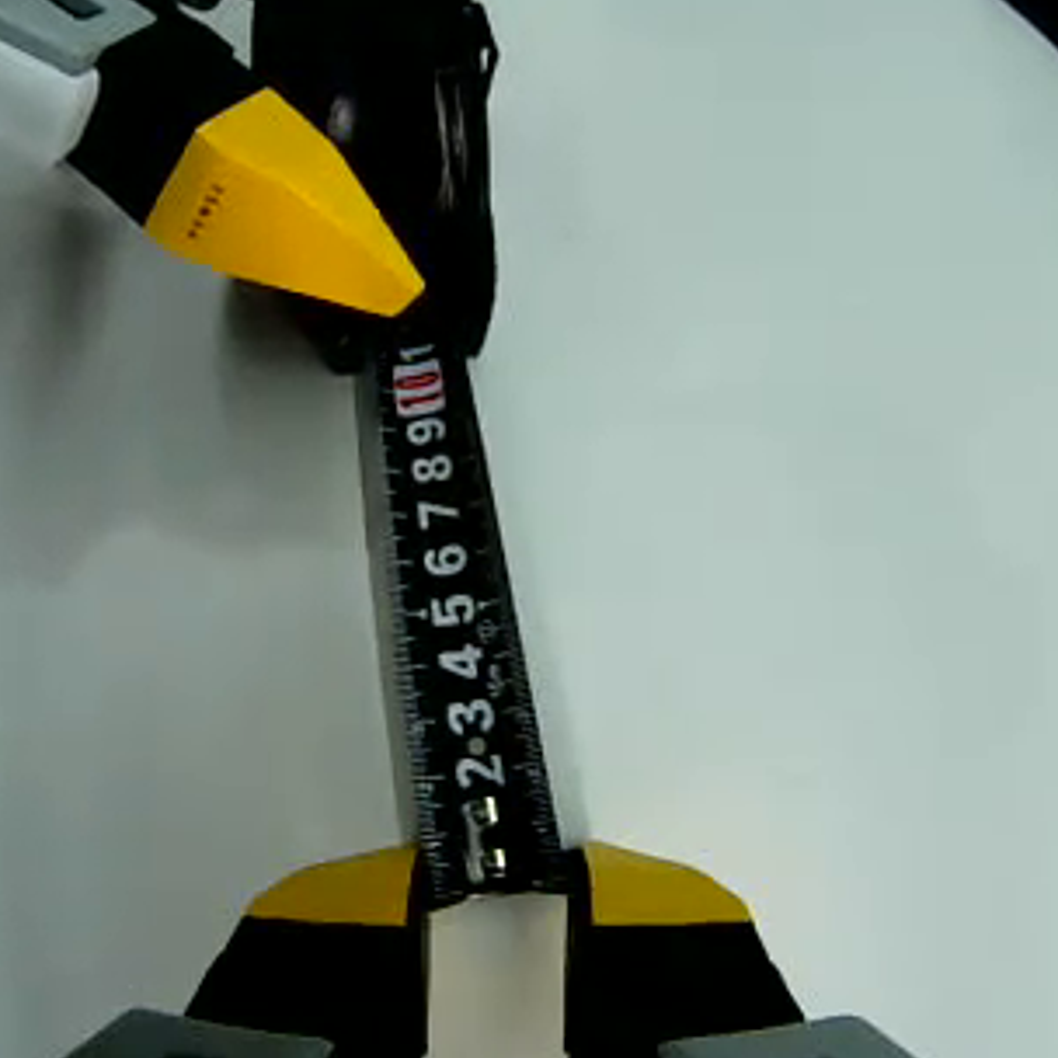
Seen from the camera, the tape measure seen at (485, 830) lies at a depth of 0.109 metres.
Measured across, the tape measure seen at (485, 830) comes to 0.022 metres.
